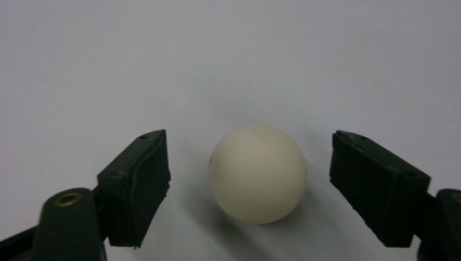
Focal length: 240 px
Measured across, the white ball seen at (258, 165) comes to 0.036 m.
